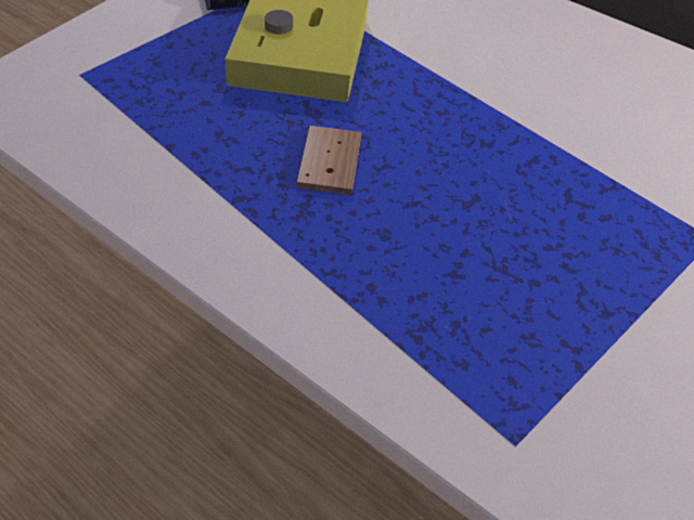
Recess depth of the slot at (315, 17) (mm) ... 17
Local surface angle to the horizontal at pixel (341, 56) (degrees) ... 0
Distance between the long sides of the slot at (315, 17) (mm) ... 14
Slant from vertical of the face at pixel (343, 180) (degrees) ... 90
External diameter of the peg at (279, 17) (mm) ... 33
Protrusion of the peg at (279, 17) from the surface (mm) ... 11
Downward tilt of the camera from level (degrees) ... 51
